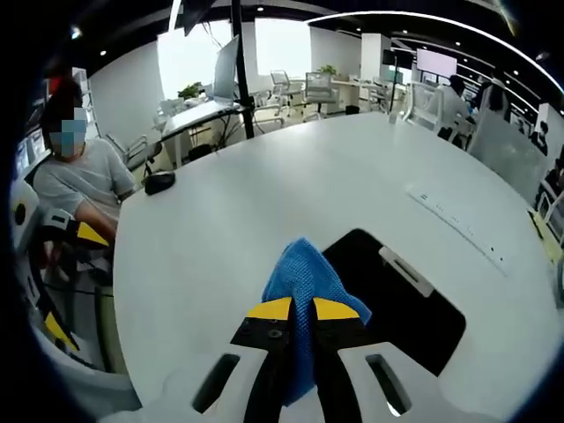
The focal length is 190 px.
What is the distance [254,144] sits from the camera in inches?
21.12

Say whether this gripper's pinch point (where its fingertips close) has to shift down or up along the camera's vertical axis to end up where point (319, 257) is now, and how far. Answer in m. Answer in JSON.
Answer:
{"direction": "up", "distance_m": 0.023}

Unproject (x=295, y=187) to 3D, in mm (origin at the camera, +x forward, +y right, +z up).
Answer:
(362, 8, 54)

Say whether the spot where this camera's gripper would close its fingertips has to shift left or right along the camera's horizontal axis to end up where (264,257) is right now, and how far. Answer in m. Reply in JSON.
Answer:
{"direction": "left", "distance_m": 0.049}

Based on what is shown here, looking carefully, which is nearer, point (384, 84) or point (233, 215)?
point (233, 215)

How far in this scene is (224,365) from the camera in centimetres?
4.8

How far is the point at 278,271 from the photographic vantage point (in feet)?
0.43

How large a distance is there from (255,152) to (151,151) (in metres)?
2.02

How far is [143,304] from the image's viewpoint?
0.19 metres

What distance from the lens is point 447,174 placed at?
39.1 centimetres

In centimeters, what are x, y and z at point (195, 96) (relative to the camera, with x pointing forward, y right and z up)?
(196.7, -136.2, 167.1)

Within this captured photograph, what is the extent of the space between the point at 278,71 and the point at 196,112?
397.1 centimetres

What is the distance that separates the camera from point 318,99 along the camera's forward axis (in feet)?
9.79

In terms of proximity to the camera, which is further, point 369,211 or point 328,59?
point 328,59

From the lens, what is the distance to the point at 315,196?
34.0 cm

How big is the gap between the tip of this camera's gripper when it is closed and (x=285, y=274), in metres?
0.02

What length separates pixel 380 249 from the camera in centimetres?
24.1

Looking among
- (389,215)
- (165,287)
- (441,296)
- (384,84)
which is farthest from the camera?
(384,84)

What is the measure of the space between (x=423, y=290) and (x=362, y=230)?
0.13 meters

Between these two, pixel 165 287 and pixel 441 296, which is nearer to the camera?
pixel 441 296

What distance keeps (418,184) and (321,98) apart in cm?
341.0

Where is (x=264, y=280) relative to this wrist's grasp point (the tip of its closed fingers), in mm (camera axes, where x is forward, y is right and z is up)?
(99, -46, -29)

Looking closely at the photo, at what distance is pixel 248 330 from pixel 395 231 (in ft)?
0.90

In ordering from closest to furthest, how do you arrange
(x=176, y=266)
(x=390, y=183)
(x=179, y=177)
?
(x=176, y=266) → (x=390, y=183) → (x=179, y=177)

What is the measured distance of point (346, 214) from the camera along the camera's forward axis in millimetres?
302

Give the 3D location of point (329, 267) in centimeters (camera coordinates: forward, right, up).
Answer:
(13.1, 2.7, -3.9)

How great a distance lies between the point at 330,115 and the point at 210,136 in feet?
8.24
